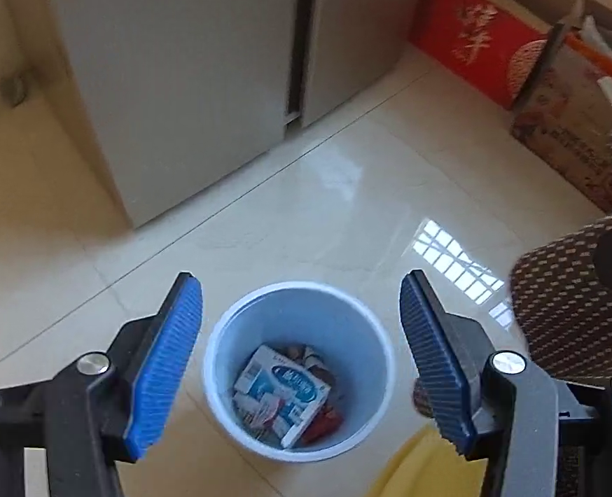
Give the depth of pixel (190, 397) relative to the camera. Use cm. 74.7 cm
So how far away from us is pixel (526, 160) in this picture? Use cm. 111.6 cm
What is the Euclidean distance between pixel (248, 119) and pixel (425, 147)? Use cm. 49.3 cm
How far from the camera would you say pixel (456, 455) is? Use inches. 12.9 in
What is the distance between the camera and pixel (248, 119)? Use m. 0.866 m
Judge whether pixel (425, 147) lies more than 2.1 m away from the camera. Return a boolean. false
